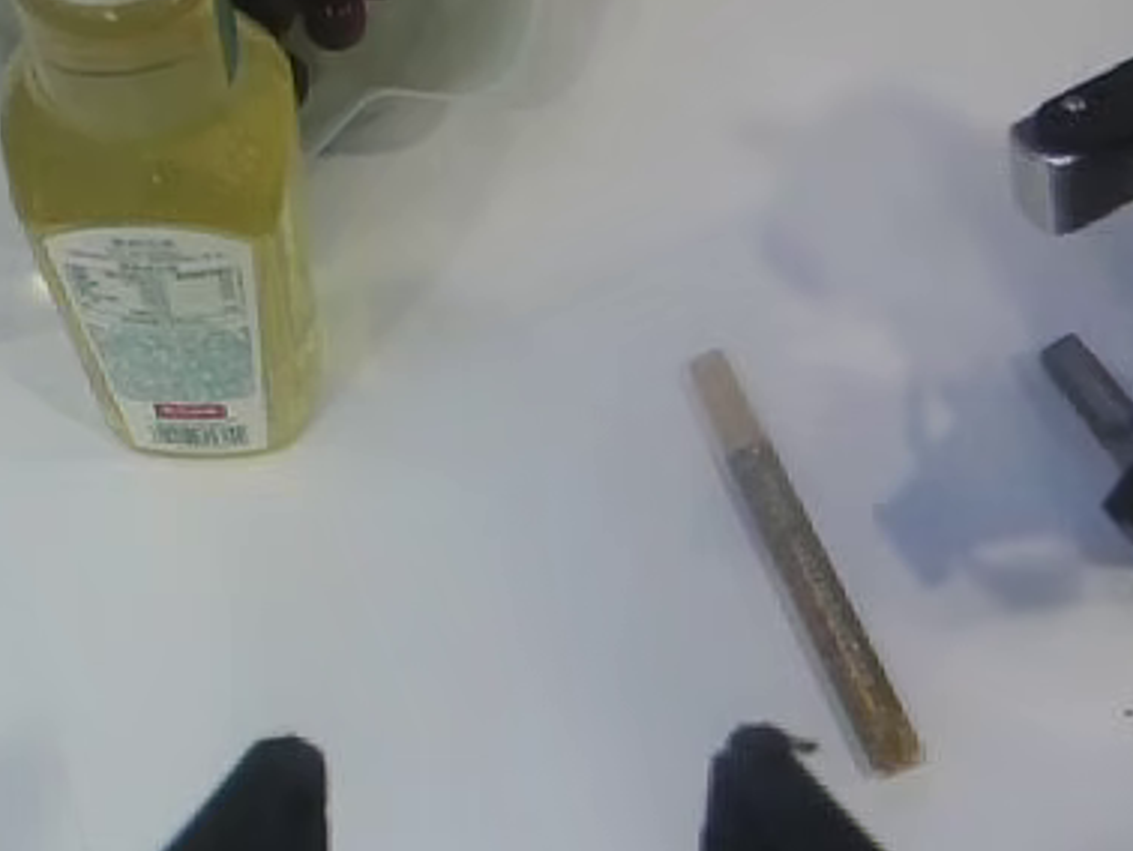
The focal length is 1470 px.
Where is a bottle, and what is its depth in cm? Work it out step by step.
Location: (151, 145)
Edges: (1, 130), (293, 98)
Apparent span = sqrt((293 - 1)^2 + (130 - 98)^2) = 294 px
Actual span ≈ 6.0 cm
Distance = focal length * actual span / apparent span = 1470 * 6.0 / 294 = 30.0 cm
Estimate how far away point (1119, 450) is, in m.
0.440
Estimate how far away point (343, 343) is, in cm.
44.1
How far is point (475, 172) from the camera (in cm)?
46.7
